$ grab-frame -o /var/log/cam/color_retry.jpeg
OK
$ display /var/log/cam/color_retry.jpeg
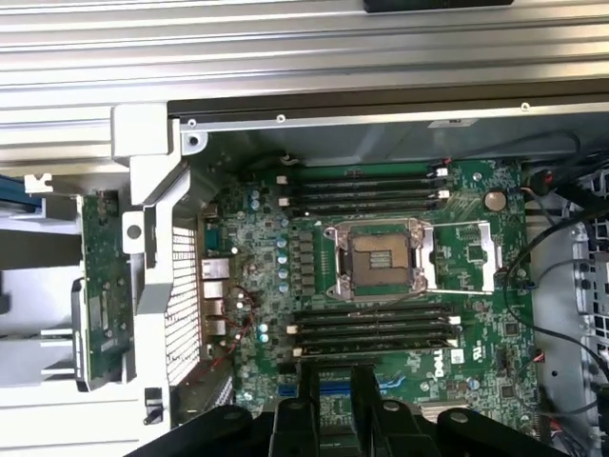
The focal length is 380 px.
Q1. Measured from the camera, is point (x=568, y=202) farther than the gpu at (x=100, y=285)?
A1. yes

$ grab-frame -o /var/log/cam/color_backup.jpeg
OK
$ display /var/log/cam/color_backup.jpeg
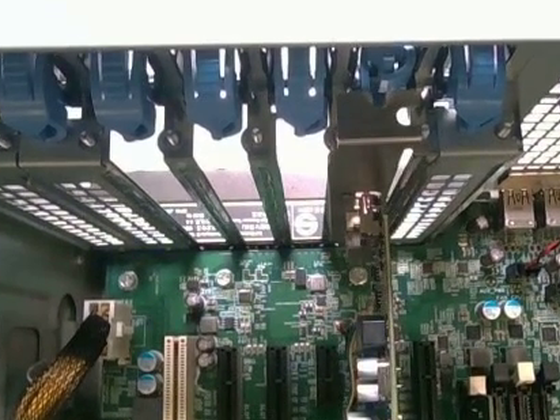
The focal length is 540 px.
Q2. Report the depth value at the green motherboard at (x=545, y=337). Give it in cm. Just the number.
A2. 21.8

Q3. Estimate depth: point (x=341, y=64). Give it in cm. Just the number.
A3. 12.7

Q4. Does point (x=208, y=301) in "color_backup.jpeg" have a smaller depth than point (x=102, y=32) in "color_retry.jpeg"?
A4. yes

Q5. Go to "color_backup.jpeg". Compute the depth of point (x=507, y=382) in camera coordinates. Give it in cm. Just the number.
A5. 20.0

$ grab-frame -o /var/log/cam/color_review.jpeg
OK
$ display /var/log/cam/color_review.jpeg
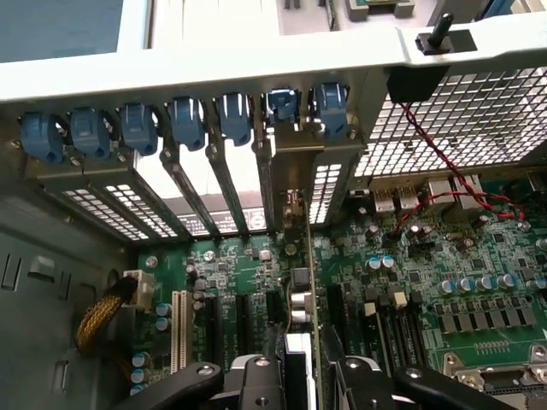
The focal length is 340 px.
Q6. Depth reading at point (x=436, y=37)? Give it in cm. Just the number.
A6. 11.0

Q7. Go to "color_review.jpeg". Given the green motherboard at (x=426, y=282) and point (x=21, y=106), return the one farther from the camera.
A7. green motherboard at (x=426, y=282)

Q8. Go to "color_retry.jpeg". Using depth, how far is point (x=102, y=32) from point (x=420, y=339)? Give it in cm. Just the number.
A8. 44.3

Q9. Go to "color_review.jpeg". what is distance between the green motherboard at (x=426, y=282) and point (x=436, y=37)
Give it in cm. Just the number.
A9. 16.8

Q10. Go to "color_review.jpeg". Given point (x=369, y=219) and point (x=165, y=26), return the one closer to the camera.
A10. point (x=369, y=219)

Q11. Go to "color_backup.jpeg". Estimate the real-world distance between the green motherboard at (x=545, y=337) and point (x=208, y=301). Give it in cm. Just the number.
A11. 14.7

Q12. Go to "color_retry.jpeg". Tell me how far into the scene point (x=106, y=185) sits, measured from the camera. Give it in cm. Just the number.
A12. 37.2

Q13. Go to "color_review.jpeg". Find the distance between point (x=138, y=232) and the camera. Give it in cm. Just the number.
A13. 21.9

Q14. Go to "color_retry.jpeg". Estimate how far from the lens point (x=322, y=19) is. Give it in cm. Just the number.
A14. 38.7

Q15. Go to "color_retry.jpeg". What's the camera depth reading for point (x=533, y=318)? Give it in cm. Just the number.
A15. 36.0

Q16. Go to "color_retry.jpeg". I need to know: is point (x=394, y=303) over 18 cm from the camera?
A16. yes

